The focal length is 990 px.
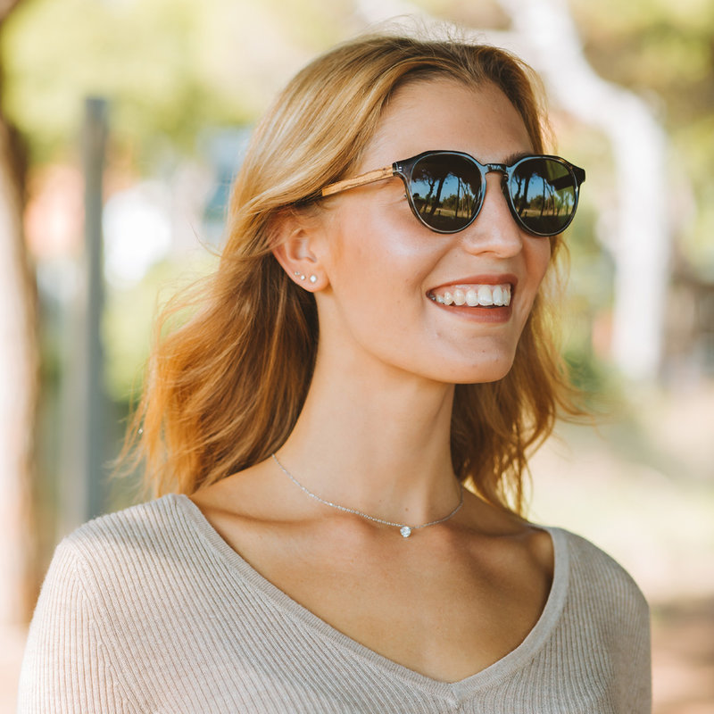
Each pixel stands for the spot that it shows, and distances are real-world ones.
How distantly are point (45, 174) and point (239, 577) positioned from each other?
11068 mm

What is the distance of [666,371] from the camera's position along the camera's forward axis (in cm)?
1316

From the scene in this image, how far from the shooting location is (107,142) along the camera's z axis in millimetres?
3648

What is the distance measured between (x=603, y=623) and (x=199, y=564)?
844 millimetres

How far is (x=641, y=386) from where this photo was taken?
11.6 meters

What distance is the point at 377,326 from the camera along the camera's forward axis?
1.84 meters

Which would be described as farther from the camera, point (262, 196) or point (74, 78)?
point (74, 78)

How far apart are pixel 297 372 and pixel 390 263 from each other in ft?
1.79

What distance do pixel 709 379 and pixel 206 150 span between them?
7.12m

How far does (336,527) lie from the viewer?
193 cm

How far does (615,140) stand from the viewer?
11992 mm

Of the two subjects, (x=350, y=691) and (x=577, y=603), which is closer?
(x=350, y=691)

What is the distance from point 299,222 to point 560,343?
1.05m

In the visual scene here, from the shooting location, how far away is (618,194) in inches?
590

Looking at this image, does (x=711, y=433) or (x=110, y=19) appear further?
(x=711, y=433)

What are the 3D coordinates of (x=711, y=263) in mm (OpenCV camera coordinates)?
(6675, -1755, 18719)

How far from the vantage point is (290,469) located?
6.61 feet

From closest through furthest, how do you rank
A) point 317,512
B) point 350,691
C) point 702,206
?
point 350,691 → point 317,512 → point 702,206

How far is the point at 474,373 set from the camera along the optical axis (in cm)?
179

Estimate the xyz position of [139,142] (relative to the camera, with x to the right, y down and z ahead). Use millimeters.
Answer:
(-2432, -2402, 11133)

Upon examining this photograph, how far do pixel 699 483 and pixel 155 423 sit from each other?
8993mm

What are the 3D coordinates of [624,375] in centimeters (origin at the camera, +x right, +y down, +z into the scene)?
(309, 21, 1149)

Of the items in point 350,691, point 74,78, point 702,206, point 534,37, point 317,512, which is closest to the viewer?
point 350,691
